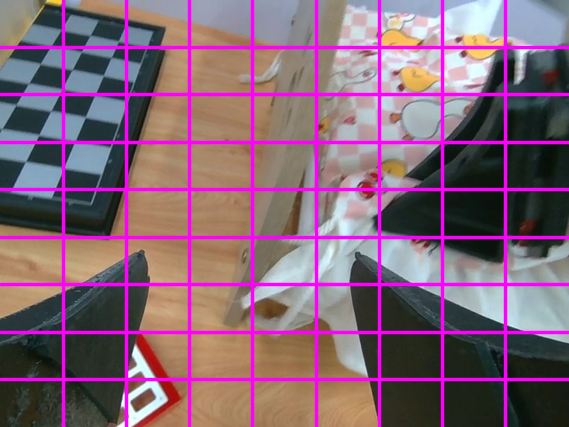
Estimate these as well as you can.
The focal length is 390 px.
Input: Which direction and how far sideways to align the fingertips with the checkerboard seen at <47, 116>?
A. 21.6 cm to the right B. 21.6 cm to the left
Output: B. 21.6 cm to the left
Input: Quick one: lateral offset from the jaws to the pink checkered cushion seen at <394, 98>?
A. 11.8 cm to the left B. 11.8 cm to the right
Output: B. 11.8 cm to the right
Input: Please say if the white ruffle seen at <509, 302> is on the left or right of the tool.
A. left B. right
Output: B. right
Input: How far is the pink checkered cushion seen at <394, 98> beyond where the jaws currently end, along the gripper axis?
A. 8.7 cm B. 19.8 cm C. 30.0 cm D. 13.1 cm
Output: B. 19.8 cm
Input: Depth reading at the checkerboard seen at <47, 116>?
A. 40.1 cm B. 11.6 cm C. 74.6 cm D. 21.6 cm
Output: A. 40.1 cm
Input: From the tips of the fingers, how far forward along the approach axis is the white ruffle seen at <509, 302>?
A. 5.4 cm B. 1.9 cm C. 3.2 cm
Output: C. 3.2 cm
